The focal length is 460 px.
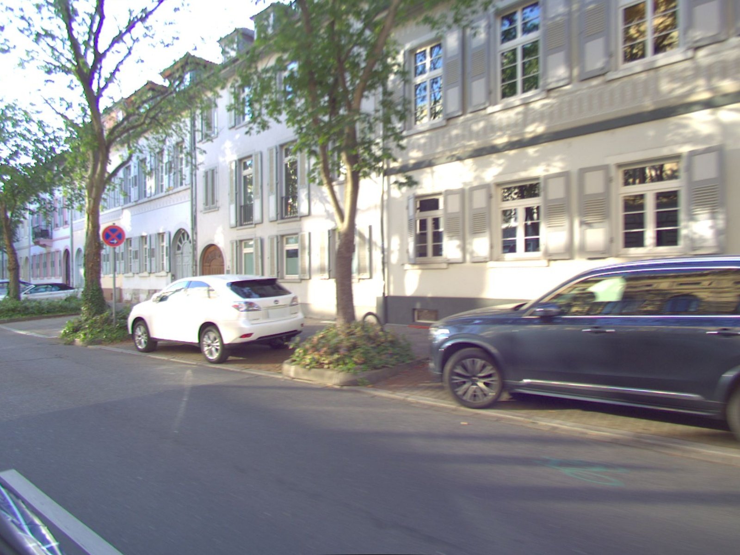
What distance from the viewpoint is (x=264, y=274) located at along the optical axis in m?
17.1

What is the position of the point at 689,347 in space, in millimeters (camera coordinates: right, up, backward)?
(2983, -636, -4254)

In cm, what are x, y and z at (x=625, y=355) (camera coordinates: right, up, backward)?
(260, -77, -464)

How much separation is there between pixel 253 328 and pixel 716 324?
7.13 meters

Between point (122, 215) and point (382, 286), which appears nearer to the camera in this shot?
point (382, 286)

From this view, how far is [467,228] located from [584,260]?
2.87 m

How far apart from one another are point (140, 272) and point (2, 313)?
6986mm

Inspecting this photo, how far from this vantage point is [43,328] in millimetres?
17360

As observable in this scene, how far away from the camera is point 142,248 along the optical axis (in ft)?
83.5

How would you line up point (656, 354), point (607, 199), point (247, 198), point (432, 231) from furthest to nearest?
point (247, 198), point (432, 231), point (607, 199), point (656, 354)

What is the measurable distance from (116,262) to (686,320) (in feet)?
97.2

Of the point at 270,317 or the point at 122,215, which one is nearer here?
the point at 270,317

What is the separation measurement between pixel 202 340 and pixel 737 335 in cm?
820

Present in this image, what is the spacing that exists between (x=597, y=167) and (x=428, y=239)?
4.73m

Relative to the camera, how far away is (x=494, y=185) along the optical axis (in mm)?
10580

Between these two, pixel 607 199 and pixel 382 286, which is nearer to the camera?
pixel 607 199

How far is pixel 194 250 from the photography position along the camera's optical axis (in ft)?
68.1

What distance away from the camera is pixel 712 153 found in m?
7.64

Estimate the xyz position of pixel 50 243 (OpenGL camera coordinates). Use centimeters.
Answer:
(-2606, 268, -3814)

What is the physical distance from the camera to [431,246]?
562 inches

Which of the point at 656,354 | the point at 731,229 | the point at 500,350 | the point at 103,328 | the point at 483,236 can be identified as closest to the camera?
the point at 656,354

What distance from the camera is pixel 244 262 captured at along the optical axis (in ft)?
60.5

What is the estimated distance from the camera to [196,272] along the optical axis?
20.7m
